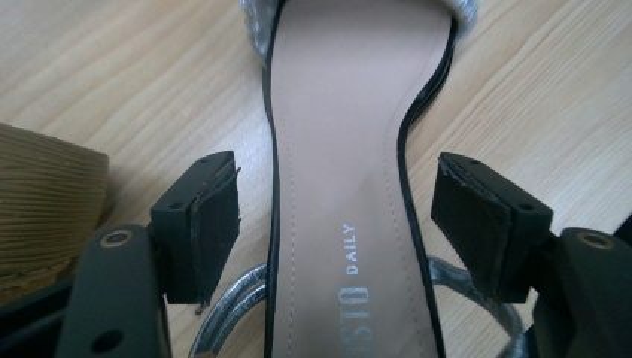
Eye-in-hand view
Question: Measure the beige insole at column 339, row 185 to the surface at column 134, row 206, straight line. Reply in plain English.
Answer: Best guess: 3.7 inches.

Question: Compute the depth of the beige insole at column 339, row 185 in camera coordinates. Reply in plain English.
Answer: 4.4 inches.

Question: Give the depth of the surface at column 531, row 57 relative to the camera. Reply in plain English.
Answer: 6.2 inches or so.

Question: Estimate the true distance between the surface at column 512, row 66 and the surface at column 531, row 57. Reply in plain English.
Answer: About 0.4 inches.

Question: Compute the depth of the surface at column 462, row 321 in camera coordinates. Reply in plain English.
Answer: About 5.4 inches from the camera.

